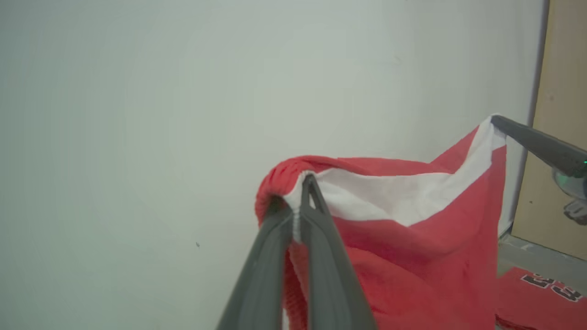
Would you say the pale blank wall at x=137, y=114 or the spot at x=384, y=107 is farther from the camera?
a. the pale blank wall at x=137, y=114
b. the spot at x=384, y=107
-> b.
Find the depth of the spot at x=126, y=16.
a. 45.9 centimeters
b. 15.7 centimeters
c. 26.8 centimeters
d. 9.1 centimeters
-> c.
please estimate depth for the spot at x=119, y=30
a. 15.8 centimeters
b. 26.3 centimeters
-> b.
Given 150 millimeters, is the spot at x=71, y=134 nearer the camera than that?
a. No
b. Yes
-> a.
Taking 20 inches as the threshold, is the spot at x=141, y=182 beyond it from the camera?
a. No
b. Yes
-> a.
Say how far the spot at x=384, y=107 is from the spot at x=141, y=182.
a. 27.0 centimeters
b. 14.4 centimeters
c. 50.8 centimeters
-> c.
